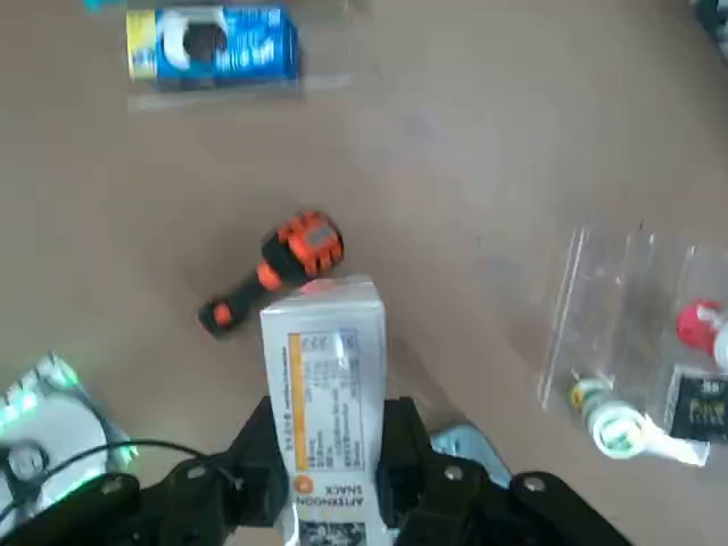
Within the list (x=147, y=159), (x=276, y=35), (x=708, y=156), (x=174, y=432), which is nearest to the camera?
(x=276, y=35)

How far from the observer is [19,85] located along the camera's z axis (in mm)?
589

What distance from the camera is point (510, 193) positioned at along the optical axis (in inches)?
20.92

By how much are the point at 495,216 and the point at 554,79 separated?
6.61 inches

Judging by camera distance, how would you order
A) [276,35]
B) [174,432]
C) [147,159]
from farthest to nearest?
1. [174,432]
2. [147,159]
3. [276,35]

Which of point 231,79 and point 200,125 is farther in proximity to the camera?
point 200,125

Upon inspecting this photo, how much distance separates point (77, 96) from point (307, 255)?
1.288 ft

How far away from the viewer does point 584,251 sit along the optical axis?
0.533m

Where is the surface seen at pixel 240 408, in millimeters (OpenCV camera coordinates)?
(-186, 192, 642)

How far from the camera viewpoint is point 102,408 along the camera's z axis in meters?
0.676

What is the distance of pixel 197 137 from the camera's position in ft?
1.872

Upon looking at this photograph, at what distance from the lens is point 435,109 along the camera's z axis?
52.4 centimetres

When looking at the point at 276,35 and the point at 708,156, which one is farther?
the point at 708,156

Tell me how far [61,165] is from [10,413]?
1.241ft

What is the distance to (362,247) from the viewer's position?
22.41 inches

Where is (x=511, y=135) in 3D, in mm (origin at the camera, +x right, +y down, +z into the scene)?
(170, -168, 518)

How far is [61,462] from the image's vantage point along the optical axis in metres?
0.608

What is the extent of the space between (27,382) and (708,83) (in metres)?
1.006

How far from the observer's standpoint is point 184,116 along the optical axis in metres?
0.567

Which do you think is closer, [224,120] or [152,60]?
[152,60]

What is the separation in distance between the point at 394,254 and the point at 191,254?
0.279m

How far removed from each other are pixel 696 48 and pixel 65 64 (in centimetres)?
76.3

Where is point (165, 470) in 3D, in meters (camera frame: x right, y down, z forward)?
(-0.317, 0.303, 0.685)
